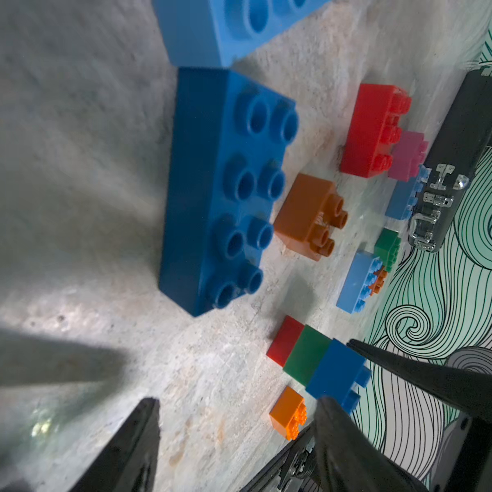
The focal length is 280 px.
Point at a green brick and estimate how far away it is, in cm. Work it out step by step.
Position in the image: (312, 345)
Opposite edges: (293, 377), (319, 332)
Size in pixels = √((319 - 293)² + (377 - 332)²) = 52 px
Real size ≈ 3.2 cm
Distance = focal length × real size / size in pixels = 280 × 3.2 / 52 = 17.2 cm
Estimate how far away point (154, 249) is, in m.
0.09
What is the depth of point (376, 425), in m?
0.73
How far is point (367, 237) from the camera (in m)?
0.33
